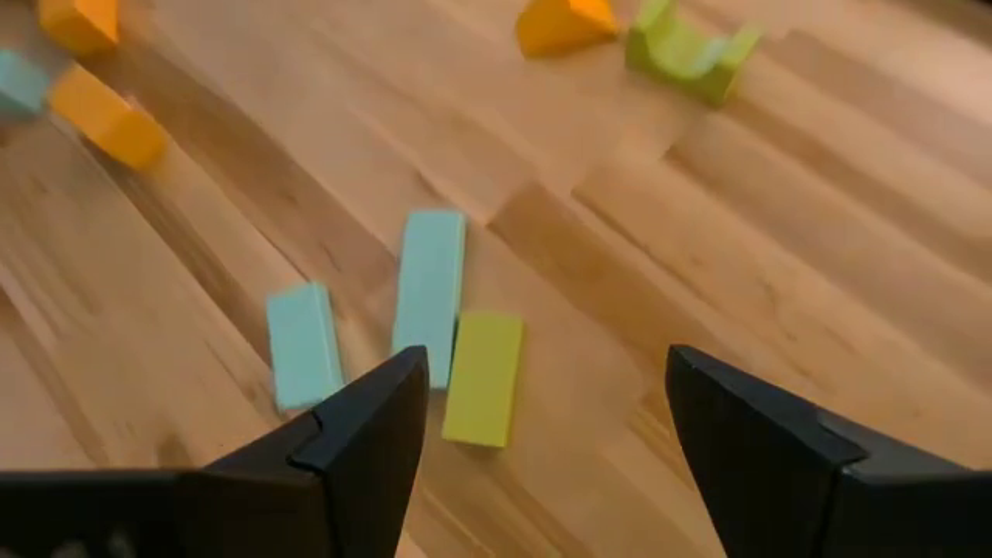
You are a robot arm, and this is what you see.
<question>Which direction, right or left, would a robot push the orange block near (115,124) to get it to the teal bar near (428,299)?
A: right B: left</question>
<answer>A</answer>
<question>If the gripper has to avoid the orange block near (115,124), which way should it move vertically in the image, up or down?
A: up B: down</question>
<answer>B</answer>
<question>The green block near (22,76) remains still. In the picture, must the teal bar near (428,299) travel down or up to get to it?
A: down B: up</question>
<answer>B</answer>
<question>I'm trying to figure out the layout here. Is the green block near (22,76) on the left or the right of the teal bar near (428,299) in the photo?
A: right B: left</question>
<answer>B</answer>
